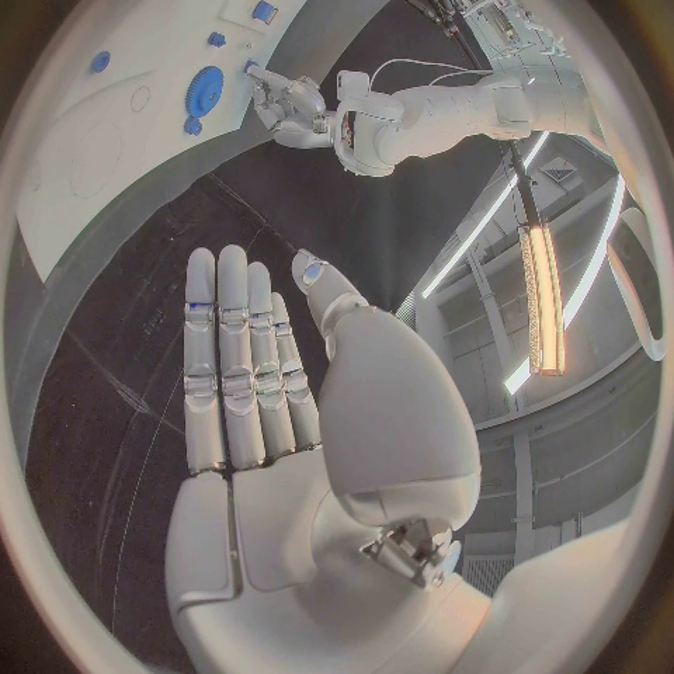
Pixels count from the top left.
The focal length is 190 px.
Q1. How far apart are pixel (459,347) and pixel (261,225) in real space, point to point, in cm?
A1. ~268.4 centimetres.

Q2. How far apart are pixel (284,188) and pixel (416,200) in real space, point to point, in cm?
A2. ~75.0 centimetres.

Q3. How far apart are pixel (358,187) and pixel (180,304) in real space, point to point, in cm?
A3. ~95.1 centimetres.

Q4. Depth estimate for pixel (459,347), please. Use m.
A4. ~2.342 metres.

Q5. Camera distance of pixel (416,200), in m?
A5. ~0.951 metres.

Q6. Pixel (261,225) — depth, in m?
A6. ~0.901 metres.

